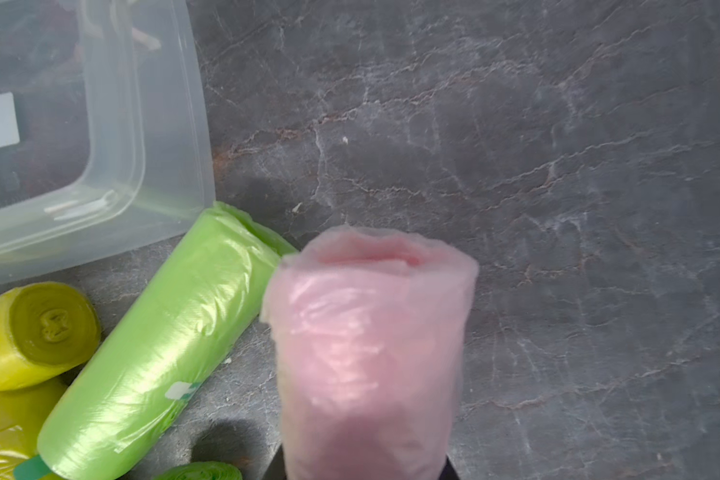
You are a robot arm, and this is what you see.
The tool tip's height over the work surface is 9.6 cm.
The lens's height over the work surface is 19.3 cm.
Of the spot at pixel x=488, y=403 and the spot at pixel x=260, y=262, the spot at pixel x=488, y=403 is lower.
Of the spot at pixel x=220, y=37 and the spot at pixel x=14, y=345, the spot at pixel x=220, y=37 is lower.
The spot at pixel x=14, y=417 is 4.0 cm above the work surface.
